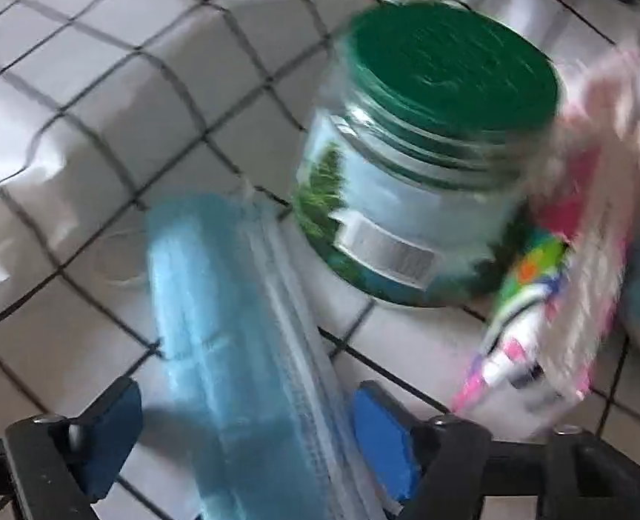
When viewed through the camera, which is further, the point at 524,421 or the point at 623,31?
the point at 623,31

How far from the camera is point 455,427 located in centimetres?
9.7

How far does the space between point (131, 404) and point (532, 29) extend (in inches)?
10.05

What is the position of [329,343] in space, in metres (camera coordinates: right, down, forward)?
(0.003, 0.026, 0.176)

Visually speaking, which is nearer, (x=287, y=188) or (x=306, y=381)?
(x=306, y=381)

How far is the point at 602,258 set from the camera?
5.56 inches

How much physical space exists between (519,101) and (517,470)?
0.097 m

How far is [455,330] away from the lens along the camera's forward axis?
0.600ft

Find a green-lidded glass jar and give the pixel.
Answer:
[422, 164]

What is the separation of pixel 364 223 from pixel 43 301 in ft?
0.354

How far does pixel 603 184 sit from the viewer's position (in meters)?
0.160

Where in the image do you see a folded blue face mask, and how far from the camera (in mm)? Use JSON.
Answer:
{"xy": [244, 351], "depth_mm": 164}

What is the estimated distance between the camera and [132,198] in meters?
0.193

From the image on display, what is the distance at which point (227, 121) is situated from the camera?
21.7cm

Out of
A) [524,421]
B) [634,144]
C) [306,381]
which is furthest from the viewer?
[634,144]

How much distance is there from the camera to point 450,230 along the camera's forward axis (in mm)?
148

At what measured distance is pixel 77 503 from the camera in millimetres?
68

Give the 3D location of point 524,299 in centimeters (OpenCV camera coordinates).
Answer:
(5.2, 1.0, 13.5)

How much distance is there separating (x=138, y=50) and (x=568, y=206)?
0.528 feet
